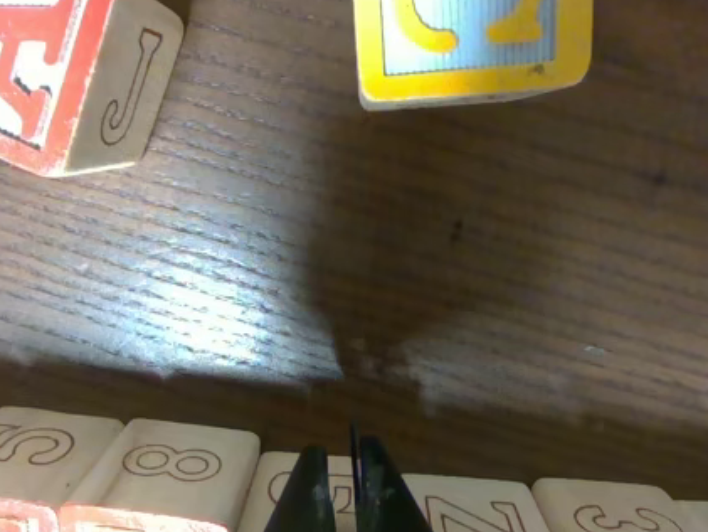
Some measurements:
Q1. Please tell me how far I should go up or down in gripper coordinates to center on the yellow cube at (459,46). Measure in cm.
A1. 7.0 centimeters up

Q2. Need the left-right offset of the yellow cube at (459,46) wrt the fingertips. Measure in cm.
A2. 1.7 centimeters right

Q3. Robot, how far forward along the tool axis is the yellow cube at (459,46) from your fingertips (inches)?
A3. roughly 0.2 inches

